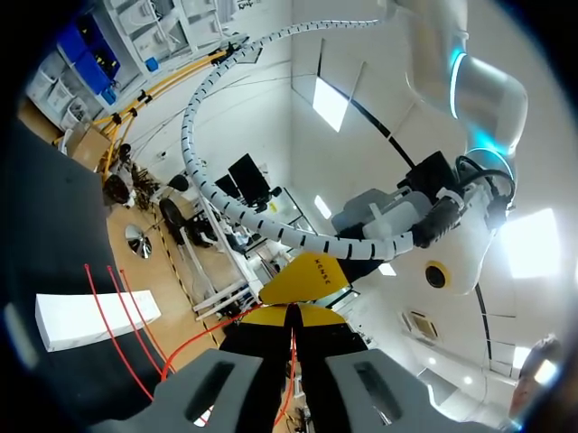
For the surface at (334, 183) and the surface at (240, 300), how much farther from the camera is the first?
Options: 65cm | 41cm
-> 65cm
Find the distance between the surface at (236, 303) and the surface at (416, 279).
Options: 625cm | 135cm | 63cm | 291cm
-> 291cm
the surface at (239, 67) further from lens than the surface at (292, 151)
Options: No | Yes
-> No
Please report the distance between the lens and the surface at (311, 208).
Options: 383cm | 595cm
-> 595cm
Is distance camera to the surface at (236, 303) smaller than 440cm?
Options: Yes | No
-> Yes
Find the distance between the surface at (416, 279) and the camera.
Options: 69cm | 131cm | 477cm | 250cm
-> 250cm
